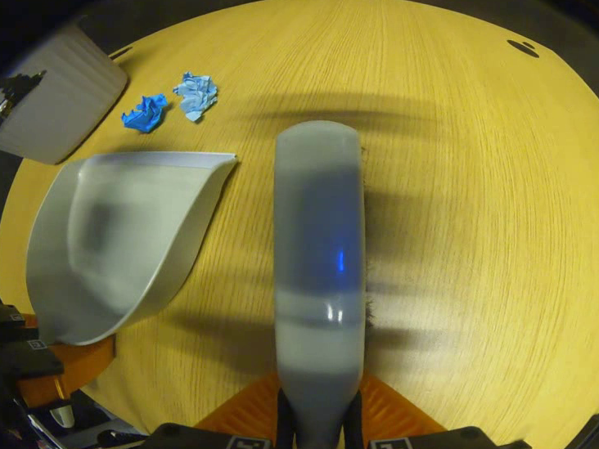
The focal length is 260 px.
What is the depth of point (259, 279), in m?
0.15
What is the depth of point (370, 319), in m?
0.14
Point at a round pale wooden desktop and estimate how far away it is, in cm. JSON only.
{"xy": [489, 208], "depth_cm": 13.0}
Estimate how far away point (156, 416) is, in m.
0.15
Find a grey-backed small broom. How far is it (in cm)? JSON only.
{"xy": [317, 249], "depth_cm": 9.8}
